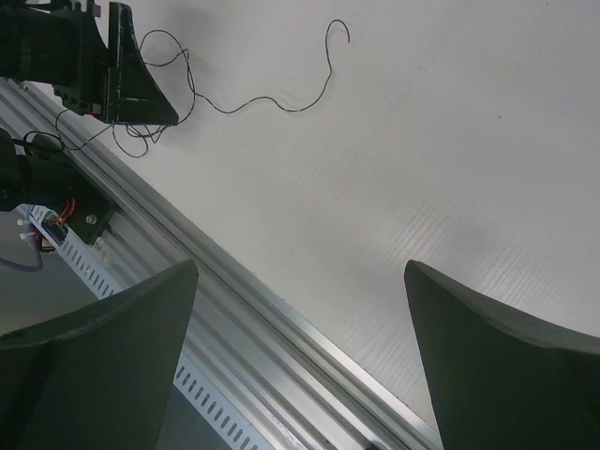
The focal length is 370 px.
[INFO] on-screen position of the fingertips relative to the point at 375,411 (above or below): above
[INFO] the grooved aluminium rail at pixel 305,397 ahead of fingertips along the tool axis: 0.021m
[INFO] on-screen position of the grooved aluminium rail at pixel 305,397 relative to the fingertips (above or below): below
